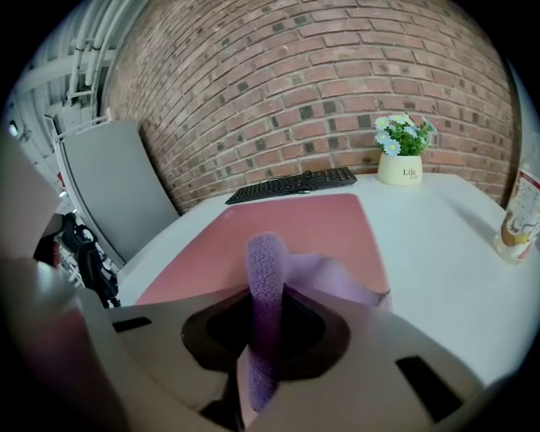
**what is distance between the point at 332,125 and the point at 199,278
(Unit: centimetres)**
53.6

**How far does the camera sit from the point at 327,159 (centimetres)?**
40.0

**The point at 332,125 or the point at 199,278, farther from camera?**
point at 332,125

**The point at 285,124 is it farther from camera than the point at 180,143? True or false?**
False.

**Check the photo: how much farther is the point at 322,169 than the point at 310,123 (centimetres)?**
7.5

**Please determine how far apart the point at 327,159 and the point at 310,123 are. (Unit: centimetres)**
13.7

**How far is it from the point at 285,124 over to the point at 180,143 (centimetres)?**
57.7

